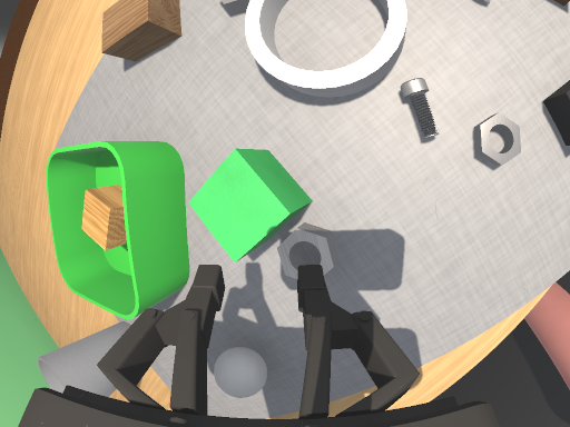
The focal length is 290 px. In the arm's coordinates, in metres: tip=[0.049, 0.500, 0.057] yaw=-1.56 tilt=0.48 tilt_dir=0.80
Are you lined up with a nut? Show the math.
Nut: pixel (312, 236)
Where the gripper would land: (305, 236)
Error right in the picture ~ 0.009 m
Error up in the picture ~ 0.006 m
Picture right, in the arm's axes = (cos(yaw), sin(yaw)) = (cos(-1.56), sin(-1.56)) = (0.011, -1.000)
Picture up, in the arm's axes = (-sin(yaw), cos(yaw)) = (1.000, 0.011)
Move = error right * picture right + error up * picture up = 0.009 * (0.011, -1.000) + 0.006 * (1.000, 0.011) = (0.006, -0.009) m
Goal = tip + move = (0.049, 0.500) + (0.006, -0.009) = (0.055, 0.491) m
Length of the move = sqrt(0.006**2 + (-0.009)**2) = 0.011 m
Lined up (within 0.02 m)? 0.011 < 0.02, so yes
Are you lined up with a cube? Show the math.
Cube: pixel (248, 200)
Where the gripper would land: (305, 236)
Error right in the picture ~ -0.018 m
Error up in the picture ~ 0.029 m
Picture right, in the arm's axes = (cos(yaw), sin(yaw)) = (cos(-1.56), sin(-1.56)) = (0.011, -1.000)
Picture up, in the arm's axes = (-sin(yaw), cos(yaw)) = (1.000, 0.011)
Move = error right * picture right + error up * picture up = -0.018 * (0.011, -1.000) + 0.029 * (1.000, 0.011) = (0.029, 0.018) m
Goal = tip + move = (0.049, 0.500) + (0.029, 0.018) = (0.078, 0.518) m
Length of the move = sqrt(0.029**2 + 0.018**2) = 0.034 m
Lined up (within 0.02 m)? 0.034 >= 0.02, so no
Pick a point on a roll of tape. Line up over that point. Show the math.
Roll of tape: pixel (328, 80)
Where the gripper would land: (305, 236)
Error right in the picture ~ 0.020 m
Error up in the picture ~ 0.094 m
Picture right, in the arm's axes = (cos(yaw), sin(yaw)) = (cos(-1.56), sin(-1.56)) = (0.011, -1.000)
Picture up, in the arm's axes = (-sin(yaw), cos(yaw)) = (1.000, 0.011)
Move = error right * picture right + error up * picture up = 0.020 * (0.011, -1.000) + 0.094 * (1.000, 0.011) = (0.094, -0.019) m
Goal = tip + move = (0.049, 0.500) + (0.094, -0.019) = (0.143, 0.481) m
Length of the move = sqrt(0.094**2 + (-0.019)**2) = 0.096 m
Lined up before moving (within 0.02 m)? 0.096 >= 0.02, so no
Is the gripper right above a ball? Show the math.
Ball: pixel (241, 371)
Where the gripper would land: (305, 236)
Error right in the picture ~ -0.036 m
Error up in the picture ~ -0.098 m
Picture right, in the arm's axes = (cos(yaw), sin(yaw)) = (cos(-1.56), sin(-1.56)) = (0.011, -1.000)
Picture up, in the arm's axes = (-sin(yaw), cos(yaw)) = (1.000, 0.011)
Move = error right * picture right + error up * picture up = -0.036 * (0.011, -1.000) + (-0.098) * (1.000, 0.011) = (-0.098, 0.035) m
Goal = tip + move = (0.049, 0.500) + (-0.098, 0.035) = (-0.049, 0.535) m
Length of the move = sqrt((-0.098)**2 + 0.035**2) = 0.104 m
Lined up (within 0.02 m)? 0.104 >= 0.02, so no
